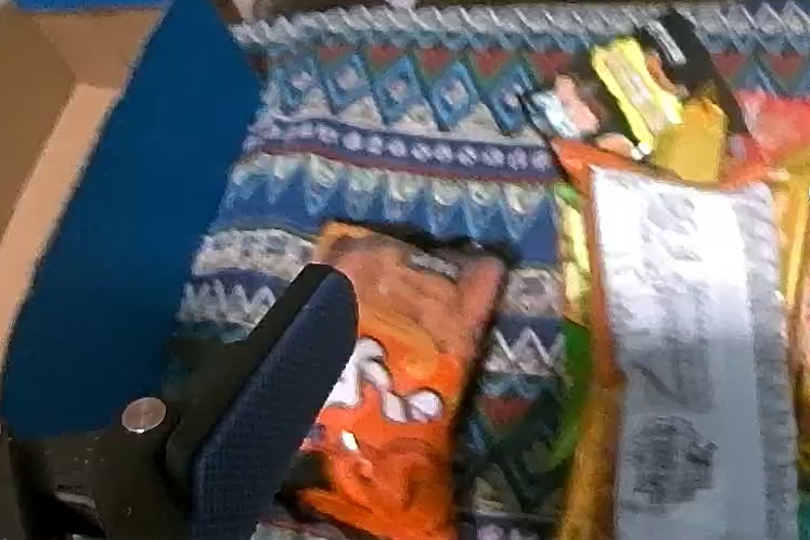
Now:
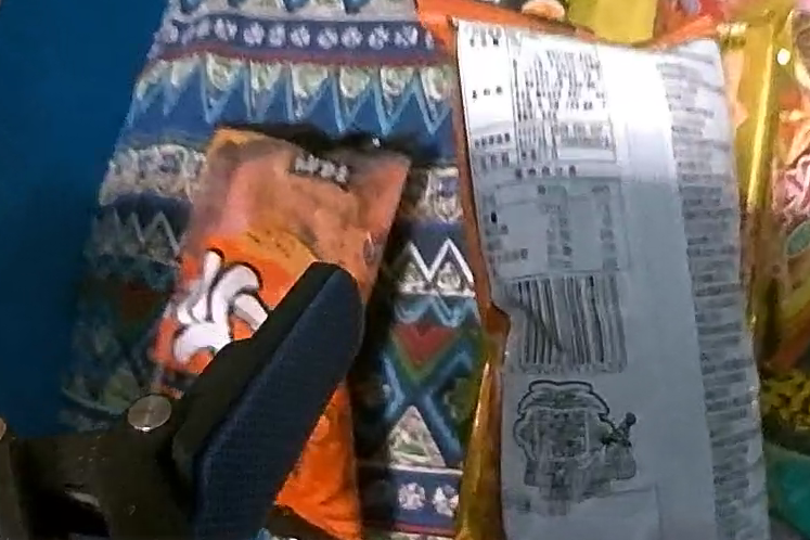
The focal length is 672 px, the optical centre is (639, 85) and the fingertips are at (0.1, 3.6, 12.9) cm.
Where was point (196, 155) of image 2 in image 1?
[302, 241]
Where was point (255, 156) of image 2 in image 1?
[367, 249]
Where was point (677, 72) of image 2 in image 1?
[744, 209]
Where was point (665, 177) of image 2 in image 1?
[737, 283]
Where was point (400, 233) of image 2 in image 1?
[493, 321]
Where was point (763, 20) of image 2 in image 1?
[802, 169]
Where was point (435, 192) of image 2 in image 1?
[519, 289]
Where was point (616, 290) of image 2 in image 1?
[705, 358]
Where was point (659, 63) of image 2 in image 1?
[733, 203]
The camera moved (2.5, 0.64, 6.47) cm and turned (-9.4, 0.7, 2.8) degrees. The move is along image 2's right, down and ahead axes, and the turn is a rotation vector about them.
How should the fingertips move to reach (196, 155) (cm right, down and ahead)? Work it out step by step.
In image 1: (302, 241)
Lens distortion: too large to triangulate
Depth: about 26.3 cm
Right of the camera: about -20.7 cm
Down from the camera: about 3.3 cm
Offset = (right, down, depth) - fingertips = (-20.7, 3.3, 26.3) - (0.1, 3.6, 12.9) = (-20.8, -0.3, 13.4) cm
Between the fingers? no
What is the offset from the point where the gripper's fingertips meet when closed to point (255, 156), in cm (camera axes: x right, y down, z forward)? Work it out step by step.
In image 1: (367, 249)
Lens distortion: too large to triangulate
Depth: about 23.4 cm
Right of the camera: about -15.2 cm
Down from the camera: about 2.8 cm
Offset = (right, down, depth) - fingertips = (-15.2, 2.8, 23.4) - (0.1, 3.6, 12.9) = (-15.3, -0.8, 10.5) cm
Between the fingers? no
